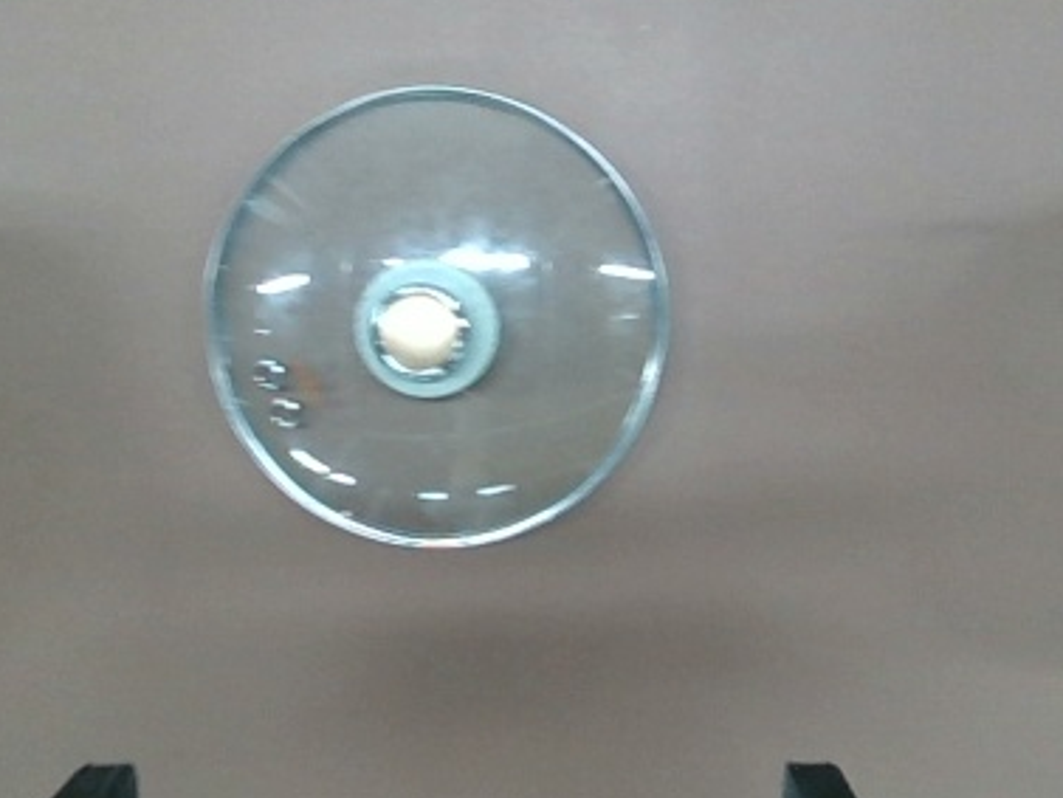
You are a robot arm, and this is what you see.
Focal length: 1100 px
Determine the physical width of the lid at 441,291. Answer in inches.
9.4 in
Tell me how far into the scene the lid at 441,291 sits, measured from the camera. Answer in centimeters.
53.1 cm
